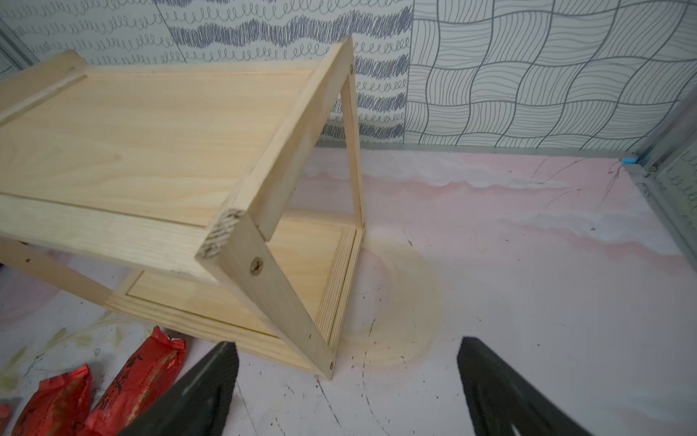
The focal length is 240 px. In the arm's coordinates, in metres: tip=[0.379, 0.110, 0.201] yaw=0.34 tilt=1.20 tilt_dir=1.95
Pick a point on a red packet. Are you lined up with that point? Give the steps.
Red packet: at (56, 409)
Going straight down, the gripper lands at: (365, 410)
Gap right in the image ≈ -0.301 m
Gap up in the image ≈ -0.001 m
Image right, in the arm's axes = (cos(yaw), sin(yaw)) = (cos(0.34), sin(0.34)) = (0.943, 0.333)
Image up, in the arm's axes = (-sin(yaw), cos(yaw)) = (-0.333, 0.943)
Move = gap right × image right + gap up × image up = -0.301 × (0.943, 0.333) + (-0.001) × (-0.333, 0.943) = (-0.284, -0.101) m
Goal = tip + move = (0.379, 0.110) + (-0.284, -0.101) = (0.095, 0.009) m
Length of the move = √((-0.284)² + (-0.101)²) = 0.301 m
Lined up (within 0.02 m)? 0.301 ≥ 0.02, so no
